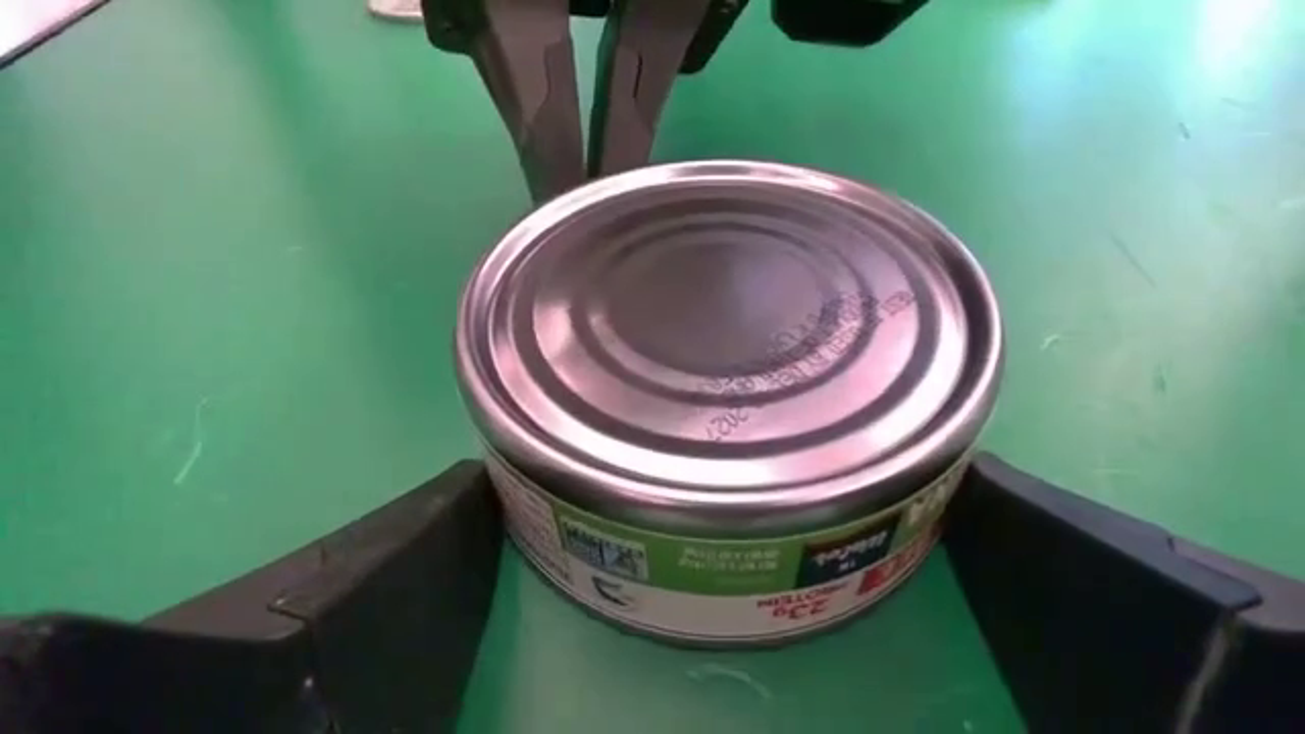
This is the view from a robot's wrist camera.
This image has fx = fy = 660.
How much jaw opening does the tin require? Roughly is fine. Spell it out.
Sixty-five millimetres
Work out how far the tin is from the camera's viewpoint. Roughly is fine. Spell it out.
Eighty millimetres
